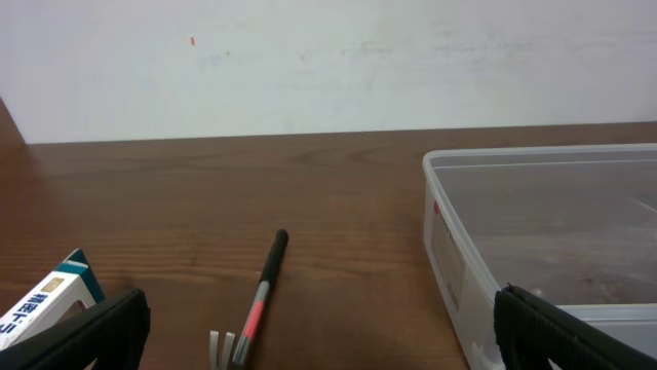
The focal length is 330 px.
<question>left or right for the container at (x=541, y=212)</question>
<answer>right</answer>
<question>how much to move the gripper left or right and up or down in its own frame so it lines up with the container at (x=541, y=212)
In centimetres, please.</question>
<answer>right: 22.6 and down: 10.9</answer>
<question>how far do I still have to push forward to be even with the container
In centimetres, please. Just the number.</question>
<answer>23.5</answer>
